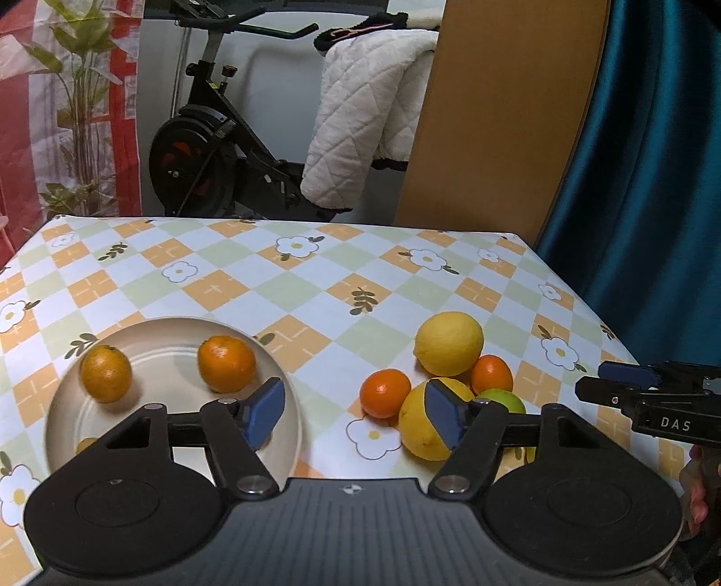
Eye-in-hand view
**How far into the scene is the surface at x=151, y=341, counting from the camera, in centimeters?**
25.0 cm

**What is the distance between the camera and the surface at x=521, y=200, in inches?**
23.7 in

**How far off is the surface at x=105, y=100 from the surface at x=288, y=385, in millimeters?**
1019 mm

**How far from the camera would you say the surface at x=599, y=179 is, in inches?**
19.0 in

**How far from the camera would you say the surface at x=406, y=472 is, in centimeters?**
22.2 cm

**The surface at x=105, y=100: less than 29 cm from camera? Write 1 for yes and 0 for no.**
0

